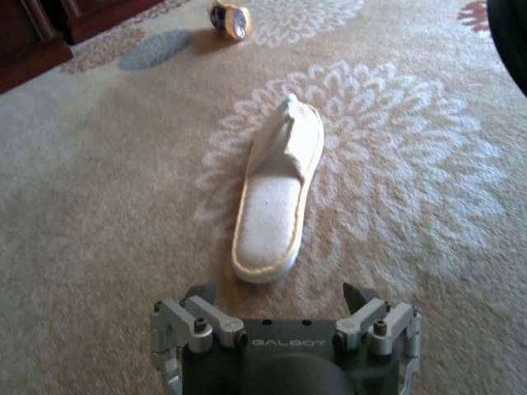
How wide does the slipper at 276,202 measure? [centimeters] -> 9 cm.
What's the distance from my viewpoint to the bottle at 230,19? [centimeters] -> 73 cm.
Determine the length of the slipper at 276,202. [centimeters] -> 24 cm.
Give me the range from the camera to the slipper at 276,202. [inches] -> 13 in.
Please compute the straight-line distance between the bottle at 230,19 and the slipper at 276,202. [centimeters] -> 55 cm.
